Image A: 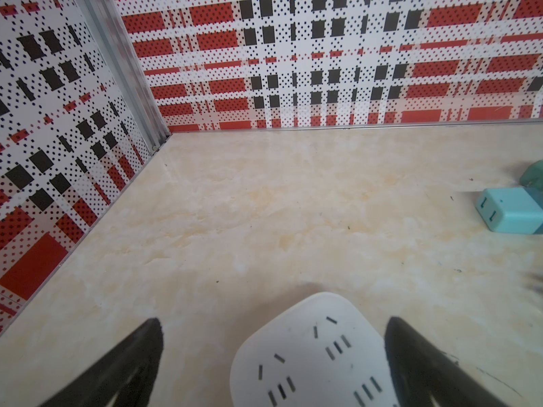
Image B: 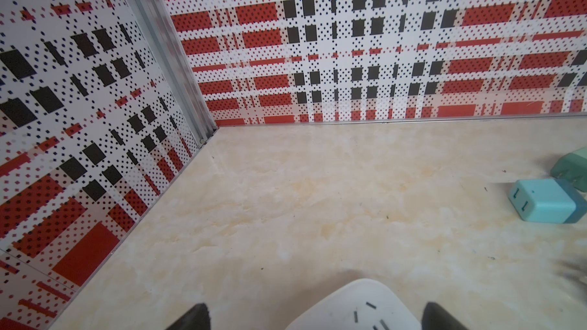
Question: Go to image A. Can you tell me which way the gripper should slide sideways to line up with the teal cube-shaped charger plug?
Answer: right

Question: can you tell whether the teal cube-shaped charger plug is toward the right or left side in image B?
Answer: right

